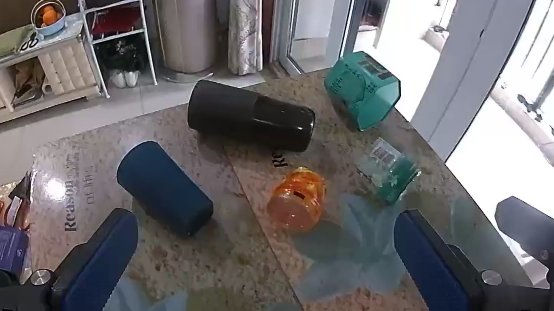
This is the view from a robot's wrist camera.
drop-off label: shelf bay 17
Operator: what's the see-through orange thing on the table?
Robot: It's a translucent orange cup or jar lying on its side.
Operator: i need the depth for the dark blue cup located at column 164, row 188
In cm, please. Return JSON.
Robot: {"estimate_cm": 32.9}
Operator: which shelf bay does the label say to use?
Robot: The label says shelf bay 17.
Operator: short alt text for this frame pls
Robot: Gripper above assorted containers on a speckled tabletop
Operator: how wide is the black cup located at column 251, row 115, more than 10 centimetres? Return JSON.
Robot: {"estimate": false}
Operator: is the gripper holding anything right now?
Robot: No, the gripper is open and isn't holding anything.
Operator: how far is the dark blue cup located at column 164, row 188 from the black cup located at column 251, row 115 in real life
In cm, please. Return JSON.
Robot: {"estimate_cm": 15.2}
